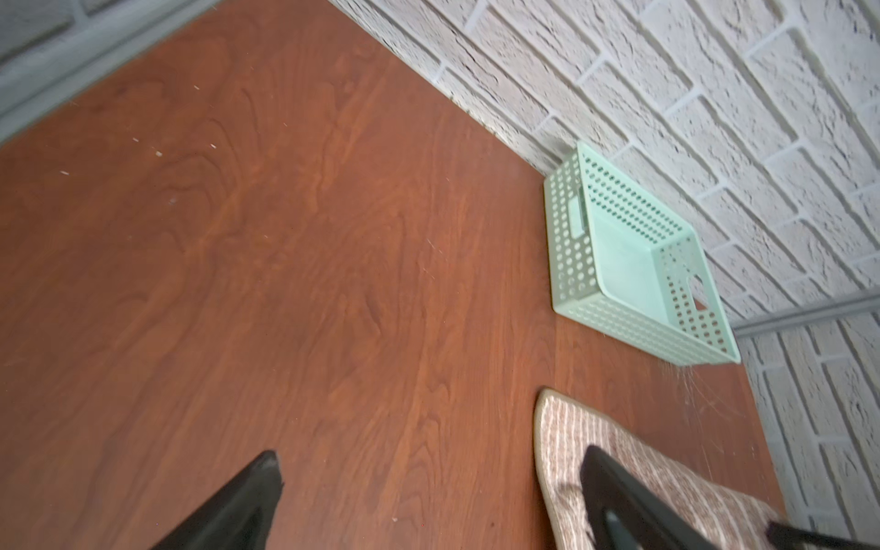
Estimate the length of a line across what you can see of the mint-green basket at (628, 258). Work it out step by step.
Actual span: about 38.3 cm
Edges: (545, 208), (739, 358)
Span in the image = sqrt((739 - 545)^2 + (358 - 208)^2) = 245 px
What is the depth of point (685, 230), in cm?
59.4
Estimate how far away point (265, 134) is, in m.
0.30
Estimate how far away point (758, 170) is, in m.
0.50
